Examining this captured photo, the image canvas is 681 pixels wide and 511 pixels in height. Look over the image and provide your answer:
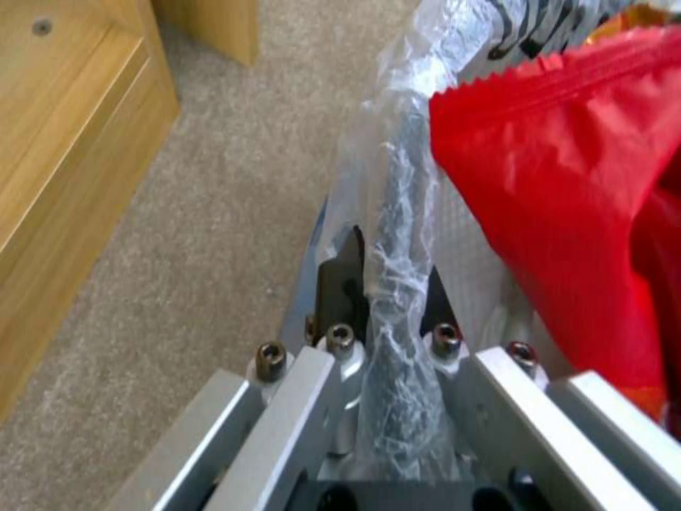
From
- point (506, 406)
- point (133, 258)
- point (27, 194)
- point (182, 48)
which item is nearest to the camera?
point (506, 406)

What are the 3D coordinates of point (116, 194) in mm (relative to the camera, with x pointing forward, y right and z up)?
(335, -216, 45)

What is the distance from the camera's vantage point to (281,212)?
38.7 cm

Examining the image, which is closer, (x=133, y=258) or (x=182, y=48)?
(x=133, y=258)

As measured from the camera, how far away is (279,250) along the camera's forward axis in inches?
14.76

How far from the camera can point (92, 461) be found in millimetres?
291

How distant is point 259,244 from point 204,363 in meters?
0.105

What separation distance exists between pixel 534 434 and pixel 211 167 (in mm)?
382

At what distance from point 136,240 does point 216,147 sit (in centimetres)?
11.4

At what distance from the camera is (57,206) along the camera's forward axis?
27.1cm

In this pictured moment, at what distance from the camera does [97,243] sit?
32.8 cm

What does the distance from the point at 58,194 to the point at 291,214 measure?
205 millimetres

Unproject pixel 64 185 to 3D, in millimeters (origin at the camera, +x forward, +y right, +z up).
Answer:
(272, -217, 42)

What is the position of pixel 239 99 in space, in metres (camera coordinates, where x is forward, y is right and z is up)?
(0.419, -0.120, 0.142)

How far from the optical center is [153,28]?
0.317 m

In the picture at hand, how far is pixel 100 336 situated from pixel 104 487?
97 millimetres

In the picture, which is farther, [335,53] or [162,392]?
[335,53]

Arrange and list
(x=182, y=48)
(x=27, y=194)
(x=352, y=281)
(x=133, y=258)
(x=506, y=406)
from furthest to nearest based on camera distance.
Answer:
1. (x=182, y=48)
2. (x=133, y=258)
3. (x=27, y=194)
4. (x=352, y=281)
5. (x=506, y=406)

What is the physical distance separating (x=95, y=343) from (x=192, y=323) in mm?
84

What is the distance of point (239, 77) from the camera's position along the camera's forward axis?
427 millimetres

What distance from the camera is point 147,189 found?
366 mm

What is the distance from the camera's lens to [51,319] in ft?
0.982

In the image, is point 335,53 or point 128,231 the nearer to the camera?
point 128,231
